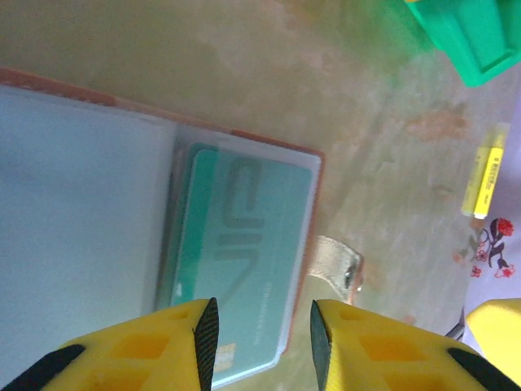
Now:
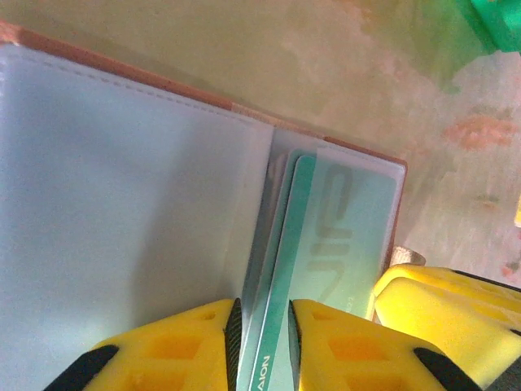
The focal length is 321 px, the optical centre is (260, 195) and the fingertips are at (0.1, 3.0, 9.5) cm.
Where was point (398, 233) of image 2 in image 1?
[323, 221]
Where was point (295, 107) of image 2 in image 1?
[213, 99]
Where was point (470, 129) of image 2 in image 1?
[410, 123]
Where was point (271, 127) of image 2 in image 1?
[174, 124]
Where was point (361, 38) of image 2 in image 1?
[286, 33]
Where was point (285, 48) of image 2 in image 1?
[200, 41]
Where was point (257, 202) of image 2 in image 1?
[165, 200]
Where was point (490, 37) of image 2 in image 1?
[426, 36]
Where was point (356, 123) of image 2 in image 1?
[281, 115]
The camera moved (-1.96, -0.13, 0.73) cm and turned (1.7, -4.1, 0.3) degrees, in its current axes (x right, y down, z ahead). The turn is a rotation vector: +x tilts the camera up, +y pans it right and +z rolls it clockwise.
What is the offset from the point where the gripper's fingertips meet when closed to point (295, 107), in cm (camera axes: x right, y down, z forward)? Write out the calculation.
Match in image 1: (213, 99)
Lens distortion: small
With the camera's turn undone = (213, 99) rotated by (-1.7, 4.1, -0.3) degrees = (236, 110)
Shift in x = 236 − 295 = -59 px
Pixels from centre = 236 − 260 = -24 px
Depth = (focal length × move right − pixels from centre × move ahead) / shift = (321 × (-1.96) − (-24) × 0.73) / (-59) = (-629.16 − (-17.52)) / (-59) = -611.64 / (-59) = 10.4 cm
Right of the camera = (x − centre x) × depth / focal length = (295 − 260) × 10.4 / 321 = 1.1 cm
Down from the camera = (y − centre y) × depth / focal length = (107 − 195) × 10.4 / 321 = -2.9 cm
Offset = (right, down, depth) − fingertips = (1.1, -2.9, 10.4) − (0.1, 3.0, 9.5) = (1.0, -5.9, 0.9) cm
Between the fingers? no
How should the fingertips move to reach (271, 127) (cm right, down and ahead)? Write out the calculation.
Match in image 1: (174, 124)
Lens distortion: small
With the camera's turn undone = (174, 124) rotated by (-1.7, 4.1, -0.3) degrees = (198, 135)
Shift in x = 198 − 271 = -73 px
Pixels from centre = 198 − 260 = -62 px
Depth = (focal length × move right − pixels from centre × move ahead) / shift = (321 × (-1.96) − (-62) × 0.73) / (-73) = (-629.16 − (-45.26)) / (-73) = -583.9 / (-73) = 8.0 cm
Right of the camera = (x − centre x) × depth / focal length = (271 − 260) × 8.0 / 321 = 0.3 cm
Down from the camera = (y − centre y) × depth / focal length = (127 − 195) × 8.0 / 321 = -1.7 cm
Offset = (right, down, depth) − fingertips = (0.3, -1.7, 8.0) − (0.1, 3.0, 9.5) = (0.2, -4.7, -1.5) cm
Between the fingers? no
